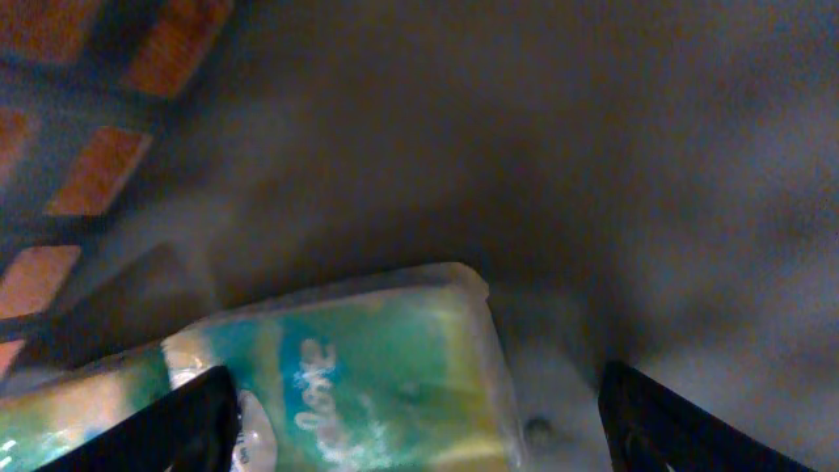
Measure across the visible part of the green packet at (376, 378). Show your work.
Actual size ≈ 7.7 cm
Edge pixels: (172, 380), (506, 377)
Apparent size = sqrt((506 - 172)^2 + (380 - 377)^2) = 334 px
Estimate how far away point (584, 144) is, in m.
0.089
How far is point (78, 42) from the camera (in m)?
0.077
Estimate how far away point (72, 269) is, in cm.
11.4
